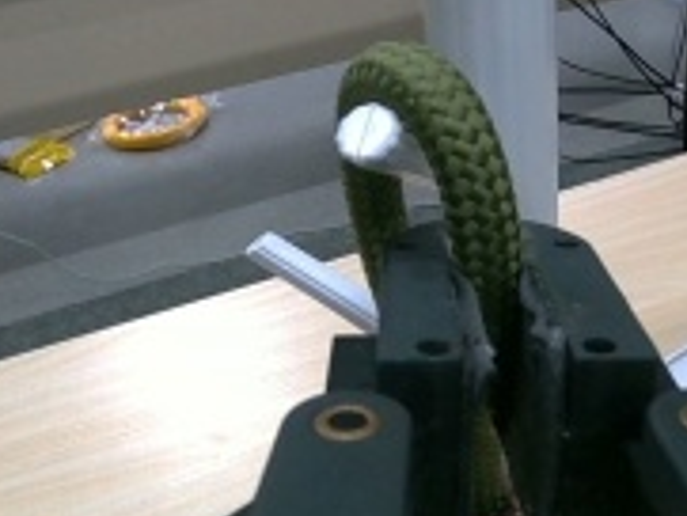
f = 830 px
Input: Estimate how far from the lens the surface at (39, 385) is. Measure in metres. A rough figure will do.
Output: Roughly 0.40 m
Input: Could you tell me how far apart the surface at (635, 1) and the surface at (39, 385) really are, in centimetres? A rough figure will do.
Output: Roughly 190 cm
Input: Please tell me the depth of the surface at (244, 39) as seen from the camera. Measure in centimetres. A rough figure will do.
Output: Roughly 154 cm
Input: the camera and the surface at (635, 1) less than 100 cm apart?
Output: No
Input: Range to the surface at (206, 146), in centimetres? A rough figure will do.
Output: Roughly 215 cm
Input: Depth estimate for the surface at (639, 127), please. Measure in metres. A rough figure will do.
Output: Roughly 1.86 m
